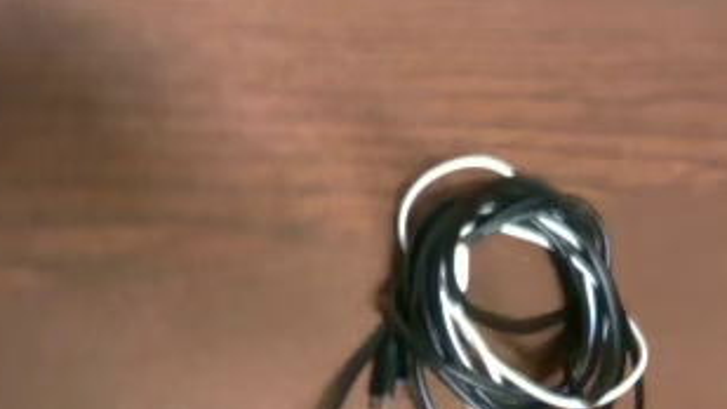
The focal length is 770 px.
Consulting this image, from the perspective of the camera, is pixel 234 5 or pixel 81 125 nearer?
pixel 81 125

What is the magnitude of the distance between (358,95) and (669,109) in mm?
190

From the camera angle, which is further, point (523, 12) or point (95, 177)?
point (523, 12)

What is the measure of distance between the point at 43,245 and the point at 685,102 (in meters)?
0.350

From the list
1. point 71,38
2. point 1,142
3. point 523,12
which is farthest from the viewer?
point 523,12

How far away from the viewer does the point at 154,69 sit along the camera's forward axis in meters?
0.338

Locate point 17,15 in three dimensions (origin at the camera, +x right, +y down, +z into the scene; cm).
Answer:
(-13.9, -7.5, 32.7)

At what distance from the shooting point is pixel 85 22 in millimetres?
336

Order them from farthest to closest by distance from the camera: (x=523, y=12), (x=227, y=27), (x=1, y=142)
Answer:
(x=523, y=12) → (x=227, y=27) → (x=1, y=142)

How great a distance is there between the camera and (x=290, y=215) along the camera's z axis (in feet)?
1.100

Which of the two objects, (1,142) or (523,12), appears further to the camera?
(523,12)

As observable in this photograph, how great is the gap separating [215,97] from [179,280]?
84mm

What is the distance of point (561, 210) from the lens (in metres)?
0.356

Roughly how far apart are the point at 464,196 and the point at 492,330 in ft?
0.208

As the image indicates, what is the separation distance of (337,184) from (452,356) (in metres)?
0.094

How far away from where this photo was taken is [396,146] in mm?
365

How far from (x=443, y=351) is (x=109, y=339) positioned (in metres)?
0.131

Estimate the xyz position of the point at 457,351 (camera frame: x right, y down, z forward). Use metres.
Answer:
(0.039, 0.061, 0.310)

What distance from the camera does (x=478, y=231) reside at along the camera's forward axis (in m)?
0.343

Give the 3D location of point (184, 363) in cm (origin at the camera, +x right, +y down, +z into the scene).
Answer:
(-6.9, 6.2, 29.9)

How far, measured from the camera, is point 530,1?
42.7 cm

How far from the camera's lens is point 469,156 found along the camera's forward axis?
1.238 feet

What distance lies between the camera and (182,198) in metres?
0.322
